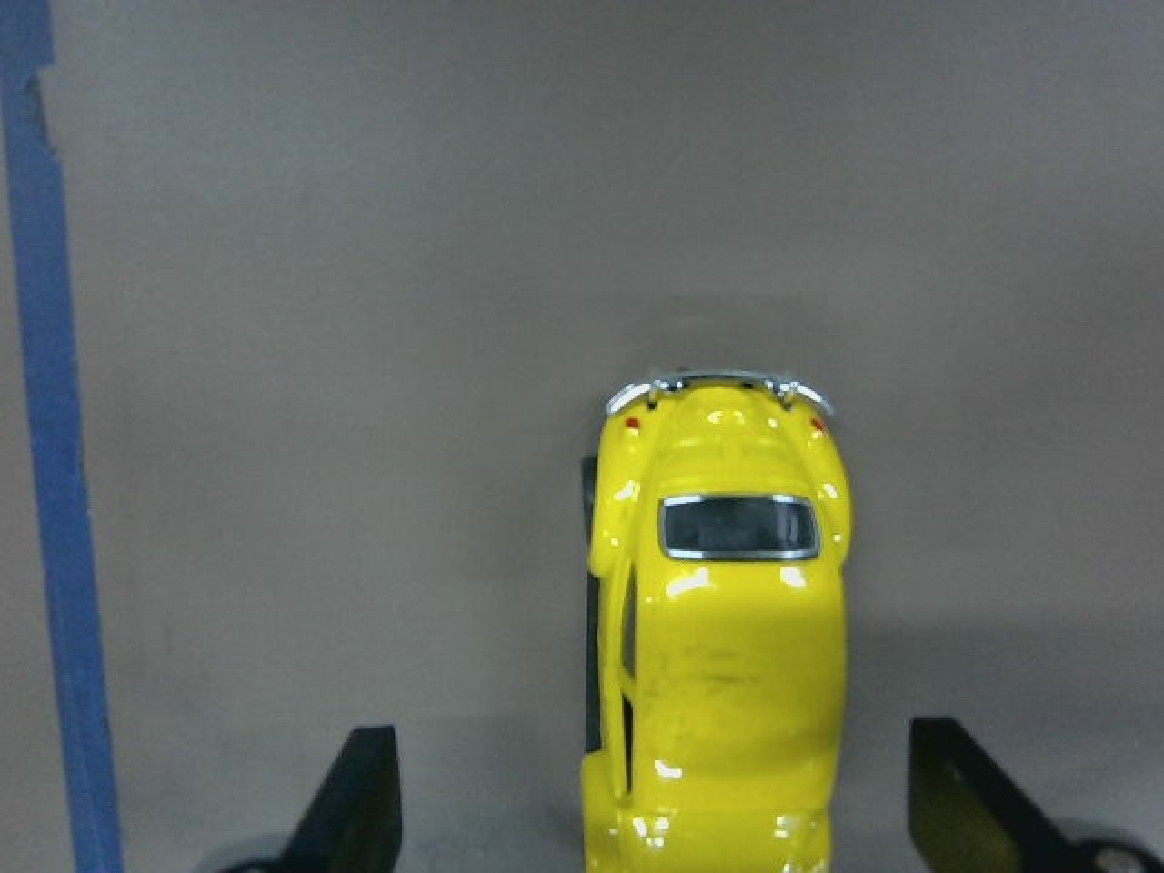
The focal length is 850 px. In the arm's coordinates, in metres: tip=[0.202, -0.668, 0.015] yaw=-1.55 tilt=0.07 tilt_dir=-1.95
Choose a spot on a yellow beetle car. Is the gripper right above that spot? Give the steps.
Yellow beetle car: pixel (728, 635)
Where the gripper would land: (647, 741)
Offset right in the image ≈ 0.011 m
Offset up in the image ≈ 0.027 m
Image right, in the arm's axes = (cos(yaw), sin(yaw)) = (cos(-1.55), sin(-1.55)) = (0.021, -1.000)
Image up, in the arm's axes = (-sin(yaw), cos(yaw)) = (1.000, 0.021)
Move = offset right × image right + offset up × image up = 0.011 × (0.021, -1.000) + 0.027 × (1.000, 0.021) = (0.027, -0.010) m
Goal = tip + move = (0.202, -0.668) + (0.027, -0.010) = (0.229, -0.678) m
Distance to move = √(0.027² + (-0.010)²) = 0.029 m
Lined up (within 0.02 m)? 0.029 ≥ 0.02, so no
